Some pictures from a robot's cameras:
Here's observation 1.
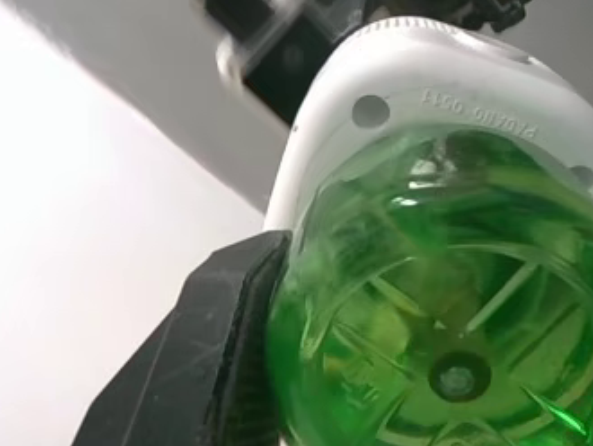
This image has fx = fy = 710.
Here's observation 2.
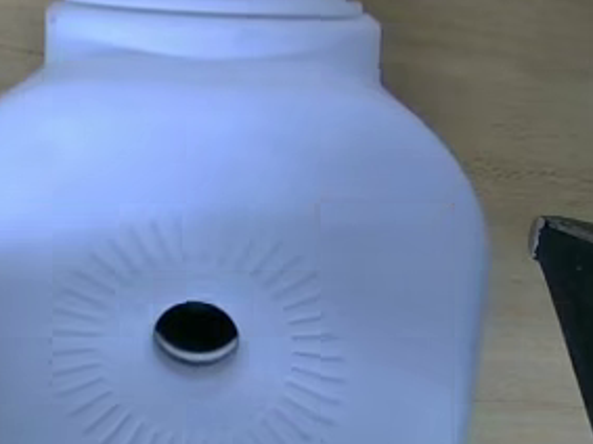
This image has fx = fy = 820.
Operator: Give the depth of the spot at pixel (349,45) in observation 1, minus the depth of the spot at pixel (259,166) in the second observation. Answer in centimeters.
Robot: 4.0
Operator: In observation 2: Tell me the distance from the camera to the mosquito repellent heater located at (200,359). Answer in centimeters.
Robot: 8.3
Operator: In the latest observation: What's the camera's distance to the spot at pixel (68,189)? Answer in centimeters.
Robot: 7.4
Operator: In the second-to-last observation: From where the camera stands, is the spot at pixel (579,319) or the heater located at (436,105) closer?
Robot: spot at pixel (579,319)
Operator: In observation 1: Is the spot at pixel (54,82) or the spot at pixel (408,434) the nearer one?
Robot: spot at pixel (408,434)
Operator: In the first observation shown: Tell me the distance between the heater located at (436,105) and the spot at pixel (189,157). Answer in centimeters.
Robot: 63.8
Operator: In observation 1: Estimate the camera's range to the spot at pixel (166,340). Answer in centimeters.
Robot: 7.6
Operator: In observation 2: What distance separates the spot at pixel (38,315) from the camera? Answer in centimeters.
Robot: 7.7
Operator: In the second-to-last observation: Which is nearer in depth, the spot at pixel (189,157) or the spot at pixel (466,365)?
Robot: spot at pixel (466,365)
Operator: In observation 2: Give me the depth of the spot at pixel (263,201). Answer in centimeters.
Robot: 7.7
